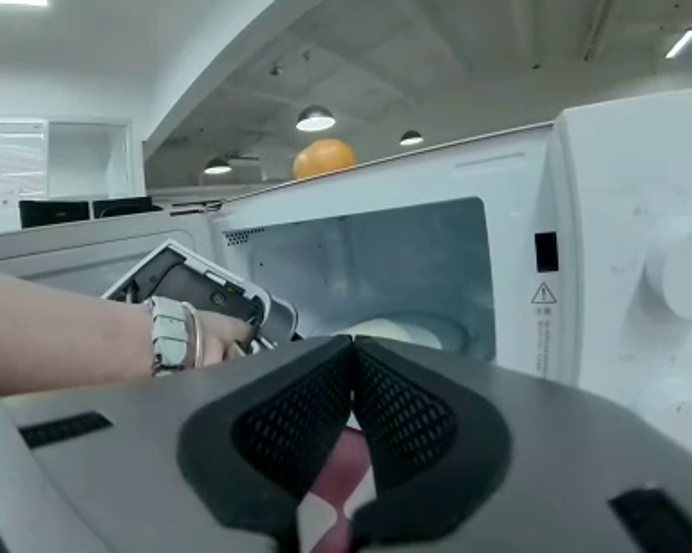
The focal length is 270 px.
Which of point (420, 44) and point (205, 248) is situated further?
point (420, 44)

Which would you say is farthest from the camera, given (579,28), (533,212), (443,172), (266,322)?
(579,28)

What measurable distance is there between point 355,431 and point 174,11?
11.822 ft

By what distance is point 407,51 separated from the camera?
3.247 meters

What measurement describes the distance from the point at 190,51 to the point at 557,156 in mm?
2712

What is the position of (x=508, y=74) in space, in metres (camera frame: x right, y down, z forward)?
(3.368, -3.936, 3.995)

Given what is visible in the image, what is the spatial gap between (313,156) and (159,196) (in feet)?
19.990

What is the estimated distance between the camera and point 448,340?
32.2 centimetres

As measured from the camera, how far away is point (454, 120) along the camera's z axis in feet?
16.117

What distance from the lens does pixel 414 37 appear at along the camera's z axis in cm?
290.7

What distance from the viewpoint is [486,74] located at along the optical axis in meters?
4.229

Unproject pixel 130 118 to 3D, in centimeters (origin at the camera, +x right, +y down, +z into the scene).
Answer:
(-254.3, -166.1, 233.4)

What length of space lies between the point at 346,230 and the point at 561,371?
41.1 cm

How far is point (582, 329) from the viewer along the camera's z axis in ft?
0.355

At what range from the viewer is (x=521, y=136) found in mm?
114

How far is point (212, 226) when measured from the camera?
0.302 meters

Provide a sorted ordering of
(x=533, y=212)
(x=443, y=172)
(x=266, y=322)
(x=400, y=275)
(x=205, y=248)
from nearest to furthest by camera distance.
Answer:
(x=533, y=212), (x=443, y=172), (x=266, y=322), (x=205, y=248), (x=400, y=275)

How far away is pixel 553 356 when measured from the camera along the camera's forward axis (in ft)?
0.467

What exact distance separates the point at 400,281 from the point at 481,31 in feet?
15.355

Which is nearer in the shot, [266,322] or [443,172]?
[443,172]

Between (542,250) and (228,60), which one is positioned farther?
(228,60)

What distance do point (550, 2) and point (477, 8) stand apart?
1.113m

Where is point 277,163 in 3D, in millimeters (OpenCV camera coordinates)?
(-1659, -2603, 5936)
